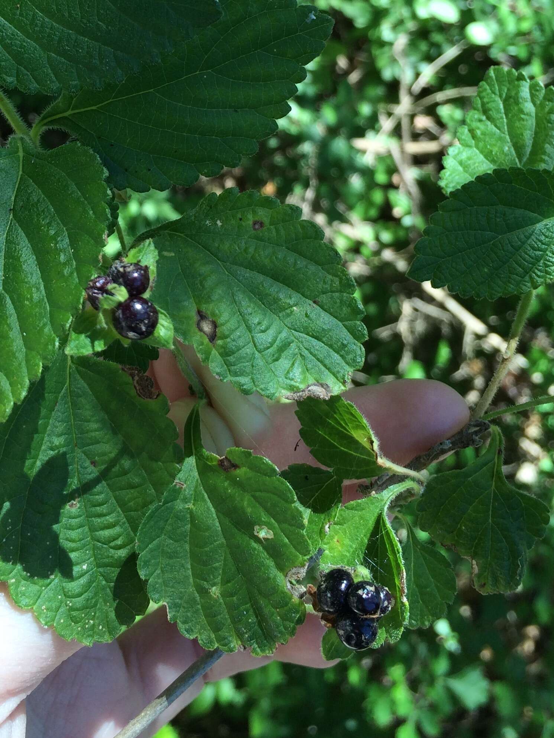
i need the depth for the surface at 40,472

0.202m

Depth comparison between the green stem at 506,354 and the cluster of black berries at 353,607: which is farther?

the green stem

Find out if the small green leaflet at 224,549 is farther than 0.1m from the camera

yep

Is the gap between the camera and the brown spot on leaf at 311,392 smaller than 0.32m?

yep

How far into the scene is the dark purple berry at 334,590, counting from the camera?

0.188m

